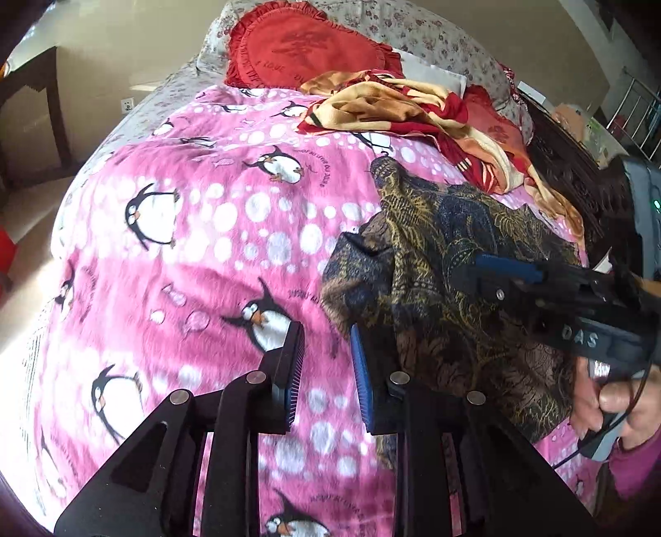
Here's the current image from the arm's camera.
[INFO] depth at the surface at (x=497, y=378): 7 in.
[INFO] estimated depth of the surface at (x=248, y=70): 17 in.
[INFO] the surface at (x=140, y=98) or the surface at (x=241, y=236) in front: The surface at (x=241, y=236).
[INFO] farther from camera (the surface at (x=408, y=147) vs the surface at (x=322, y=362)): The surface at (x=408, y=147).
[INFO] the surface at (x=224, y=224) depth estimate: 7 in.
